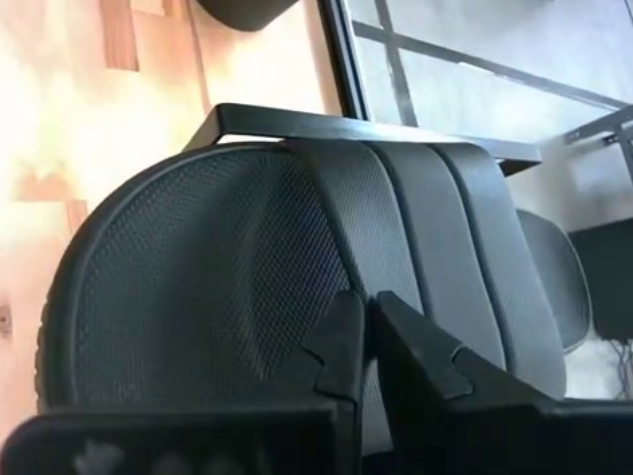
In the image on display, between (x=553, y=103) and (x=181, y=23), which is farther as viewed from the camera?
(x=553, y=103)

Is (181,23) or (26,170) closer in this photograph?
(26,170)

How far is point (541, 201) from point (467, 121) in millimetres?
645

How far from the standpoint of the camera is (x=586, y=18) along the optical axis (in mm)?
3373

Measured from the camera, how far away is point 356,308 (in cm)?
9.4

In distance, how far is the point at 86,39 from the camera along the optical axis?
1.007ft

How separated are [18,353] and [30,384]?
0.018 m

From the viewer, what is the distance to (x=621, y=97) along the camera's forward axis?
132.71 inches

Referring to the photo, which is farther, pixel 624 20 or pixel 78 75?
pixel 624 20

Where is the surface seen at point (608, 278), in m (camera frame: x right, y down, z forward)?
(1.526, 0.217, 2.186)

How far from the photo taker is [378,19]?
192.2cm

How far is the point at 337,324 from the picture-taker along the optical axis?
8.4 centimetres

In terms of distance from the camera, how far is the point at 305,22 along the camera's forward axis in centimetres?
42.7

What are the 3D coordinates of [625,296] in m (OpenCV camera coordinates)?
(1.575, 0.300, 2.123)

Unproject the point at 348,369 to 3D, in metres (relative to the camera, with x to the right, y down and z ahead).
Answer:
(0.005, 0.020, 0.067)

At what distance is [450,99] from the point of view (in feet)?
6.820

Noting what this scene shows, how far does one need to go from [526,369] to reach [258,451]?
125 millimetres

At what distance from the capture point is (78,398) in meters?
0.096

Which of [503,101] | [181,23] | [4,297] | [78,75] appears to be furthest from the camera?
[503,101]

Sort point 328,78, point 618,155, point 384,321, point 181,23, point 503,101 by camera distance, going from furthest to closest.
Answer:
point 618,155, point 503,101, point 328,78, point 181,23, point 384,321

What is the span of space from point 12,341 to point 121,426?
0.262m

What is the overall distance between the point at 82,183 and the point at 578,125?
3.266 metres

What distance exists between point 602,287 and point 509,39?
5.095 feet
